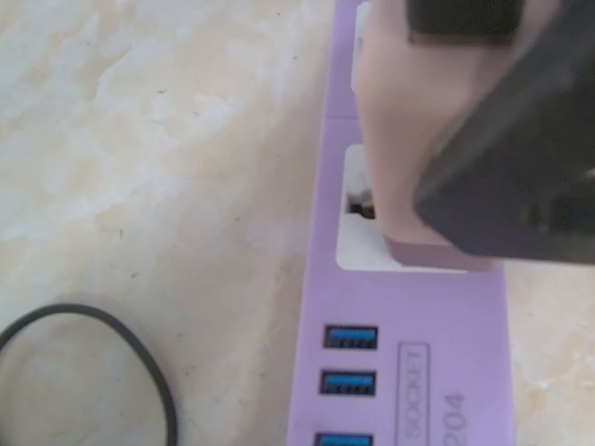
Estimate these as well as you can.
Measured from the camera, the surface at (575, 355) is 3.7 inches away.
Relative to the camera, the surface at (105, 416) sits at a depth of 4.6 inches.
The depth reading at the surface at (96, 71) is 6.7 inches.
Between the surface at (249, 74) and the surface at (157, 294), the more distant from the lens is the surface at (249, 74).
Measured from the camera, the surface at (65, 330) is 5.1 inches away.
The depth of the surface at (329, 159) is 3.9 inches.
